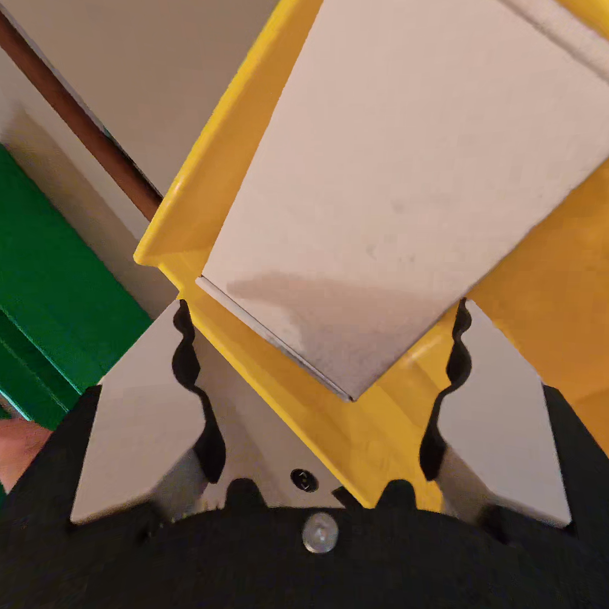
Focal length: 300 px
Question: Tell me the distance from the viewpoint to the closed white box at (414,207). Use cm. Just the number.
Answer: 11.9

Question: Less than 4.4 cm between the lens and the spot at (513,400)? Yes or no?
Answer: no

Question: which is nearer, the spot at (144,434) or the green bin at (34,261)
Answer: spot at (144,434)

Question: How far off is the spot at (536,453) from whoever took this picture? Use cm. Just the number.
Answer: 6.1

Question: Could you estimate how far the spot at (53,3) is from the camera? Use cm. Just the number.
Answer: 27.4

